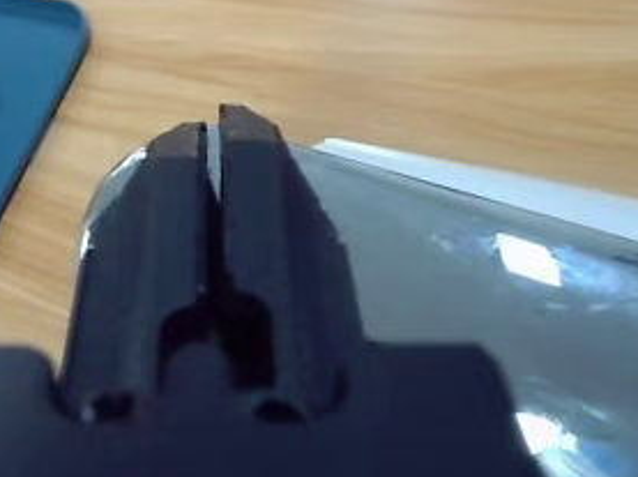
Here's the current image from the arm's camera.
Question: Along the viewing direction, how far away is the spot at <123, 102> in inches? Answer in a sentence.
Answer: The image puts the spot at <123, 102> at a depth of 16.4 in.

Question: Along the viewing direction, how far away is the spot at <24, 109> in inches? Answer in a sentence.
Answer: The image puts the spot at <24, 109> at a depth of 17.0 in.

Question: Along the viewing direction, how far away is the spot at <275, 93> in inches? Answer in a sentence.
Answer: The image puts the spot at <275, 93> at a depth of 15.5 in.

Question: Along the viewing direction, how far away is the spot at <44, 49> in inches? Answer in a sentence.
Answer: The image puts the spot at <44, 49> at a depth of 17.5 in.

